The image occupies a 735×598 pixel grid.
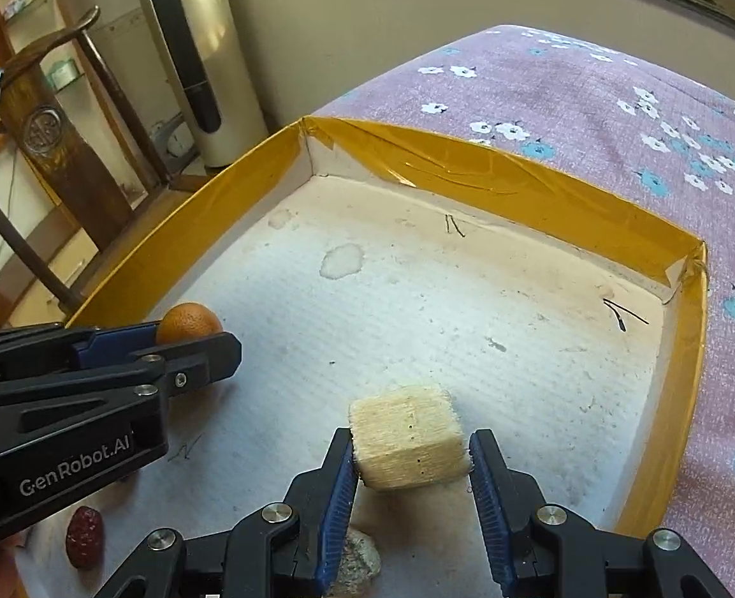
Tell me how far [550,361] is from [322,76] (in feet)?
5.672

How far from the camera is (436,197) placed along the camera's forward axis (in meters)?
0.205

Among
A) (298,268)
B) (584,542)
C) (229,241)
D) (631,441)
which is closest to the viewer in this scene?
(584,542)

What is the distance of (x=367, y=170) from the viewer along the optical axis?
0.221 metres

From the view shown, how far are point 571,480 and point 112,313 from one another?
8.48 inches

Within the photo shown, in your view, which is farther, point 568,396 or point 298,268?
point 298,268

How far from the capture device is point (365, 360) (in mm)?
157

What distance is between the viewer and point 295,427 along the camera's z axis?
0.473 feet

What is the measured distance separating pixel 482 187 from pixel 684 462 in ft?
0.509

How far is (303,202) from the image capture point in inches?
9.07

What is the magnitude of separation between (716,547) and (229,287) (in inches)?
9.98

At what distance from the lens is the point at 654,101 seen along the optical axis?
27.0 cm

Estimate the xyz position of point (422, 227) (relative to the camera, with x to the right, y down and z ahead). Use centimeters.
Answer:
(2.8, -3.7, 19.9)

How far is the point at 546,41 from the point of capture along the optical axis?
1.248ft

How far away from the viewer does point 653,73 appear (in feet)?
1.070

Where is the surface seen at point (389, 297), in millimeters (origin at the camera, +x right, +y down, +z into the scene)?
(10, -1, 175)

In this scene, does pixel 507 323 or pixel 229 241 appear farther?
pixel 229 241
